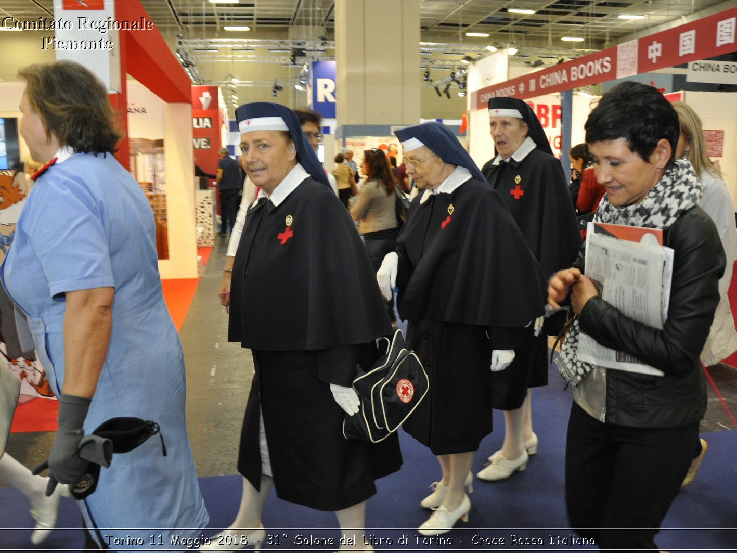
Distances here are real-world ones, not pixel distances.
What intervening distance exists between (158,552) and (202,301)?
659cm

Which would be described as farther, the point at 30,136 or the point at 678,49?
the point at 678,49

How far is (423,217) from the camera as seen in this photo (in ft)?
9.59

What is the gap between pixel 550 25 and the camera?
67.8 ft

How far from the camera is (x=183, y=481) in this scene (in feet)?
6.67

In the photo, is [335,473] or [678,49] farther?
[678,49]

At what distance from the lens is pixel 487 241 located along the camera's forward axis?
2.67m

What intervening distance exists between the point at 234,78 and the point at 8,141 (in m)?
17.1

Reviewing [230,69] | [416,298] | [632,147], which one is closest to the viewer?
[632,147]

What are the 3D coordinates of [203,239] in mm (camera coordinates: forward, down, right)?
(13602, -760, -3405)

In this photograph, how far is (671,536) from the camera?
289 cm

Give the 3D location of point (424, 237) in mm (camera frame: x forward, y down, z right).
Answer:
(2882, -169, 240)

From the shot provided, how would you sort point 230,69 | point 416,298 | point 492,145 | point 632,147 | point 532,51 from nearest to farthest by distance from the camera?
point 632,147
point 416,298
point 492,145
point 532,51
point 230,69

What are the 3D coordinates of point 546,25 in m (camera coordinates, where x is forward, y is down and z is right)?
(21.57, -8.07, 5.74)

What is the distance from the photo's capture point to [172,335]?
200cm

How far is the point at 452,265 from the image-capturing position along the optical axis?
273 centimetres

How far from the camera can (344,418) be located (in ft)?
7.61

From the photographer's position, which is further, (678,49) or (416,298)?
(678,49)

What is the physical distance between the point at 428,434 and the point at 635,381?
1.19 metres

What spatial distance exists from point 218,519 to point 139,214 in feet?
5.65

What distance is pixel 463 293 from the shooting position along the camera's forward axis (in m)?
2.67

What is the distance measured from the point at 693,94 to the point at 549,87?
5.61 feet

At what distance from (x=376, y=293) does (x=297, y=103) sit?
26252 mm
